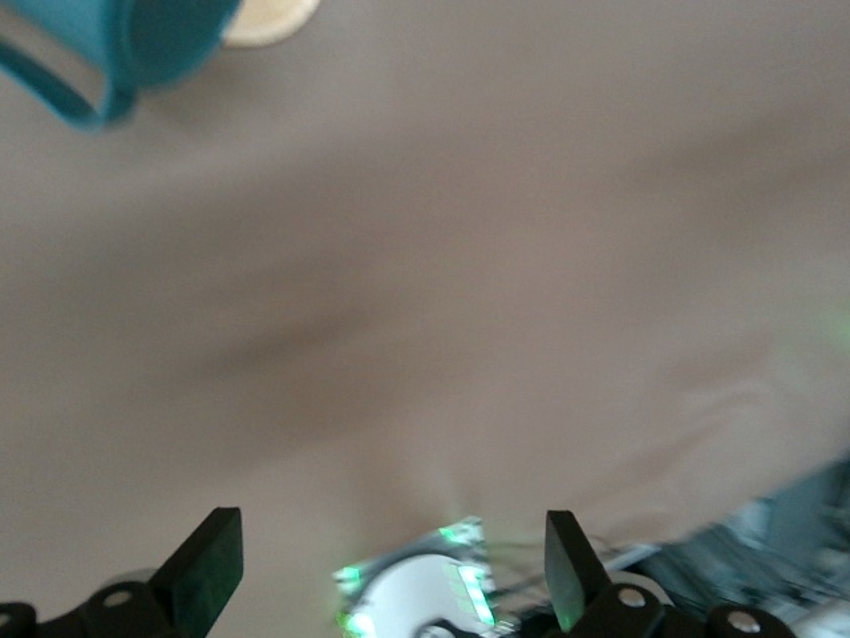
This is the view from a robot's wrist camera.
What lateral offset do the fingertips have to make up to be aligned with the handle? No need to be exact.
=> The TCP must translate sideways to align with the handle, by 25cm to the left.
vertical gripper-frame offset to the handle? No need to be exact.
=> The vertical component of the handle's offset from the gripper axis, in the wrist image, is 21cm up.
Give me the depth of the handle. No need to be exact.
=> The distance between the lens and the handle is 34cm.
